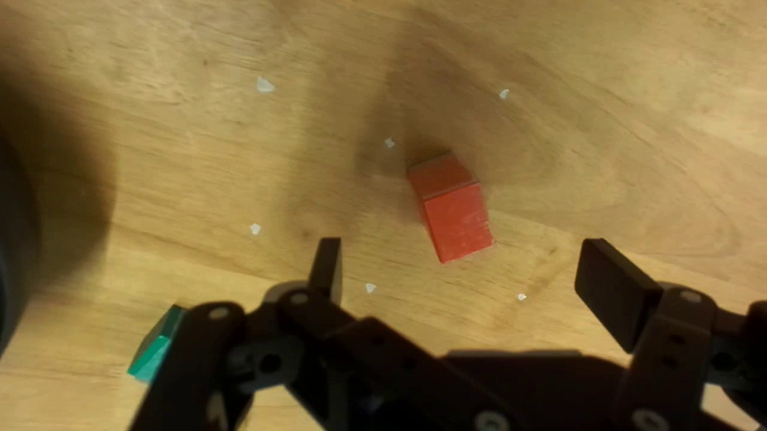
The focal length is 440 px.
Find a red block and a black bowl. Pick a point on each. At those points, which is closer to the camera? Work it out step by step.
Red block: pixel (446, 186), depth ≈ 18.8 cm
Black bowl: pixel (20, 217), depth ≈ 15.5 cm
Depths: 15.5 < 18.8
Closer: black bowl
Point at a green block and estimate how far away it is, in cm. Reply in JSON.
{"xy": [153, 349], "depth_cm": 22.1}
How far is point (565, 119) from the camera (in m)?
0.221
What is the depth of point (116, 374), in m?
0.255
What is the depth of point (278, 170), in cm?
21.3
